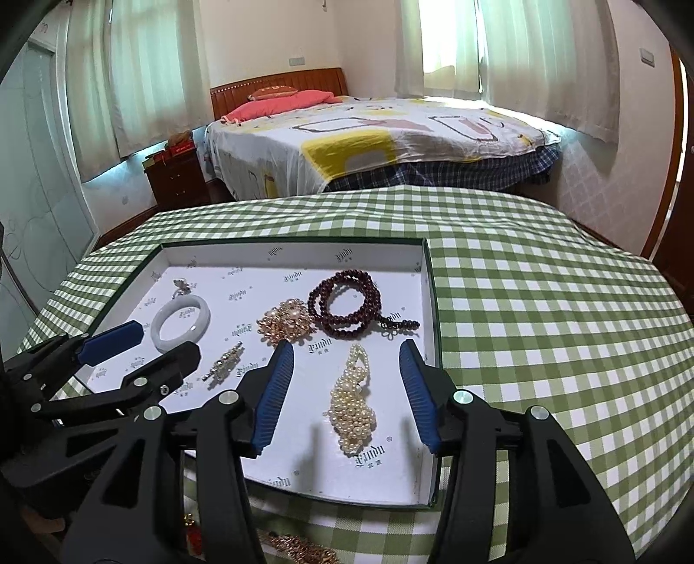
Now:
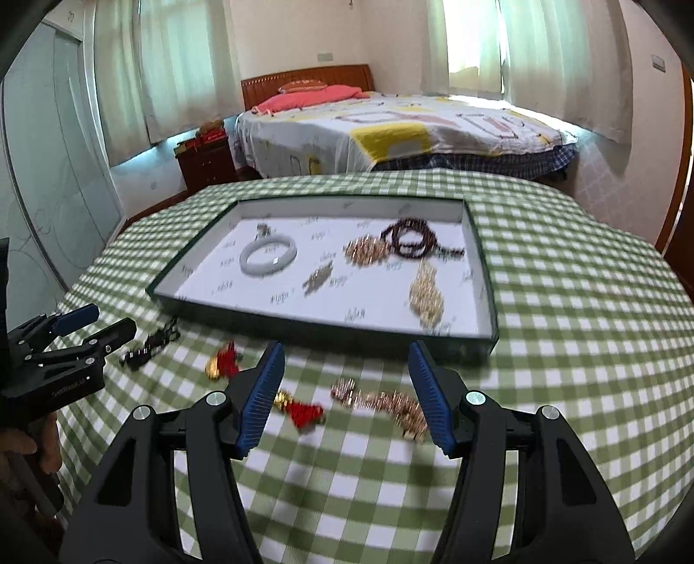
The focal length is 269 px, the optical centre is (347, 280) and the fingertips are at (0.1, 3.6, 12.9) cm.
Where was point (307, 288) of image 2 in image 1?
[211, 380]
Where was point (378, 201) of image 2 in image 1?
[312, 246]
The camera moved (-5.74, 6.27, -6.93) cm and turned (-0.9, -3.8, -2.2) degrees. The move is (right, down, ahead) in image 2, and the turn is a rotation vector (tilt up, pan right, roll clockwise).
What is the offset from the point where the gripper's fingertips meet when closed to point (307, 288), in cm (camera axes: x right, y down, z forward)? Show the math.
In image 1: (211, 380)
Lens distortion: too large to triangulate
Depth by eye ≈ 25.9 cm
Right of the camera = (x - centre x) * depth / focal length = (307 - 347) * 25.9 / 269 = -3.9 cm
Down from the camera = (y - centre y) * depth / focal length = (288 - 280) * 25.9 / 269 = 0.8 cm
From the fingertips = (right, down, depth) - fingertips = (-3.9, 0.8, 25.9) - (0.1, 3.6, 12.9) = (-4.0, -2.8, 13.0) cm
Would closing now pinch that exact spot? no
